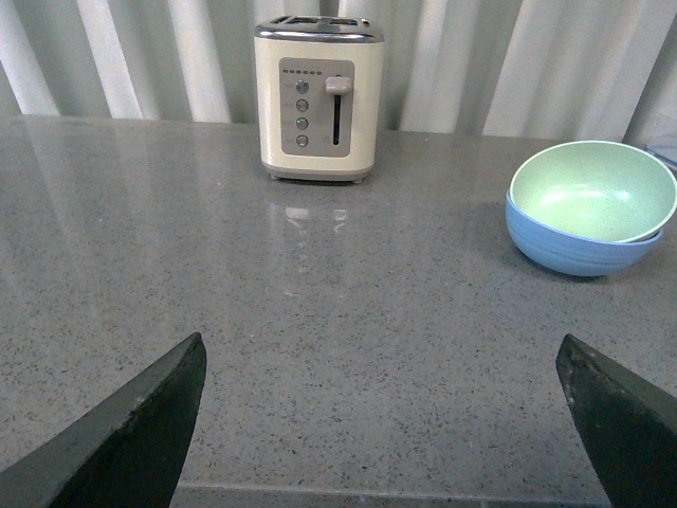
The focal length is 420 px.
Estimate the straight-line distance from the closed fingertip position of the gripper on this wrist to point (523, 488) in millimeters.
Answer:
178

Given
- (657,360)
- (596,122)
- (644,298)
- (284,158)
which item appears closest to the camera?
(657,360)

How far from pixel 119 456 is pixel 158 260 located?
355 mm

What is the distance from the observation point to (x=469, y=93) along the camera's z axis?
2.486 feet

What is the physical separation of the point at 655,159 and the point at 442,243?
202 mm

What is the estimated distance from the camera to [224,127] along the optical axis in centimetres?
78.9

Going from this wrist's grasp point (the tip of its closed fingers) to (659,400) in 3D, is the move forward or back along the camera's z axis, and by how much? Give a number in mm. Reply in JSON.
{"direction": "back", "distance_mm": 26}

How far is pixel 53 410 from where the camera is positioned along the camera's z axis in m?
0.252

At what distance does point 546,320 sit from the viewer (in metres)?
0.339

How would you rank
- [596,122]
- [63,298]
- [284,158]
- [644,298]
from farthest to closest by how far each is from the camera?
[596,122] > [284,158] > [644,298] > [63,298]

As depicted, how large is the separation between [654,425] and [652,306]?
1.172 ft

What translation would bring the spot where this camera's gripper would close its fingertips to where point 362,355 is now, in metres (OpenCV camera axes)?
(0.008, 0.046, 0.198)

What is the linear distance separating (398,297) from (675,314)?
0.232m

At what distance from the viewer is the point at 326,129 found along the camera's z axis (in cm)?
49.8

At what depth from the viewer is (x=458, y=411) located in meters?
0.261

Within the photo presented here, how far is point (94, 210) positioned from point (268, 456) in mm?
385

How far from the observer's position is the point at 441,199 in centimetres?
53.5

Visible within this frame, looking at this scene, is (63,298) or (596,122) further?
(596,122)

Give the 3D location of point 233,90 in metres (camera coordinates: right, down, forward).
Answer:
(-0.193, -0.312, 0.773)

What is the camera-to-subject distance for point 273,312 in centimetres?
33.7

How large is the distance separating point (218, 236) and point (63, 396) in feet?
0.700

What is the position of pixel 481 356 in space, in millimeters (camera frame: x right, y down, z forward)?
(103, 69, 302)

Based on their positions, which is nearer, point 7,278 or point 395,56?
point 7,278

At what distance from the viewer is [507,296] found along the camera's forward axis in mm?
363

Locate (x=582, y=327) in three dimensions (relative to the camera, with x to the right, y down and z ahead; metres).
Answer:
(0.194, 0.053, 0.333)

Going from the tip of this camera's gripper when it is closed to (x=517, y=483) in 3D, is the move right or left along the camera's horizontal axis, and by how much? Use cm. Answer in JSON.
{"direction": "right", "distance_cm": 8.7}

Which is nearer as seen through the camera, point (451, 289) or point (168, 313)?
point (168, 313)
